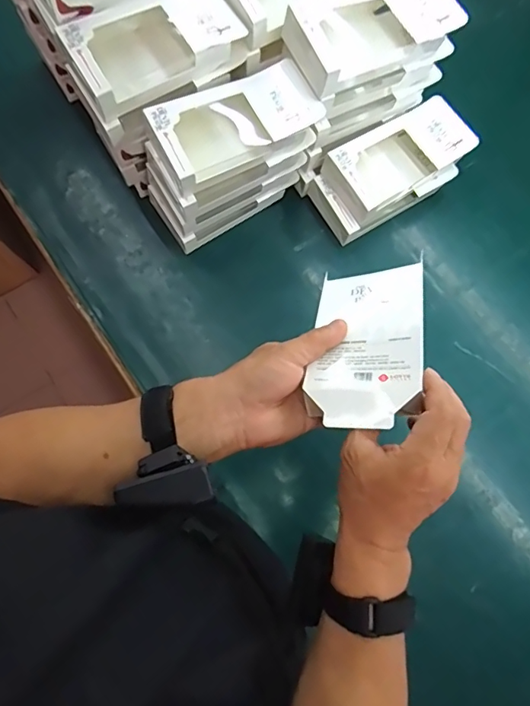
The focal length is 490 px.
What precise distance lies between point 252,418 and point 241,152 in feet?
1.081

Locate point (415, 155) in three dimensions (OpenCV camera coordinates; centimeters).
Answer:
(21.8, -28.6, 71.2)

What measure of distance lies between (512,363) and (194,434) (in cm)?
47.6

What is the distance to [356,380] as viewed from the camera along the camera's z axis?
1.292ft

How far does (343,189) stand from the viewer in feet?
2.204

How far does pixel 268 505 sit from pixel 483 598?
28.7 centimetres

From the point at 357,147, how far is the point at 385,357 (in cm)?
37.8

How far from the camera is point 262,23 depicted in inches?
22.34

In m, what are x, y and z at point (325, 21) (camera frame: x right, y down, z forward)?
(0.068, -0.371, 0.559)

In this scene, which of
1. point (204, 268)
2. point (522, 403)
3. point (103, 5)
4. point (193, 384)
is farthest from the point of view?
point (204, 268)

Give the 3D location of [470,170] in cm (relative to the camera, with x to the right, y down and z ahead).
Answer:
(31.2, -27.7, 74.2)

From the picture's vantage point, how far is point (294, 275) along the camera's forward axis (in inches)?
28.16

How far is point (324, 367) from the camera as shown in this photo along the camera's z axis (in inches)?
16.15

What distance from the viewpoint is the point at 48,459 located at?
380mm

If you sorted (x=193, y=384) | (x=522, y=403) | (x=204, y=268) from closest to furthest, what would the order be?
(x=193, y=384), (x=522, y=403), (x=204, y=268)

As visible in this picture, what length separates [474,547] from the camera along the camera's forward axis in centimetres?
59.1

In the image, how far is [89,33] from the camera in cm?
54.6

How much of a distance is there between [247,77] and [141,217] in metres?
0.243

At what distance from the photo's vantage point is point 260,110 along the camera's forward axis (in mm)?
583

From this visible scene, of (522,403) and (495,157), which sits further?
(495,157)

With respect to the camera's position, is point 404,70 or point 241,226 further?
point 241,226

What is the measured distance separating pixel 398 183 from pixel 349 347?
0.412 metres
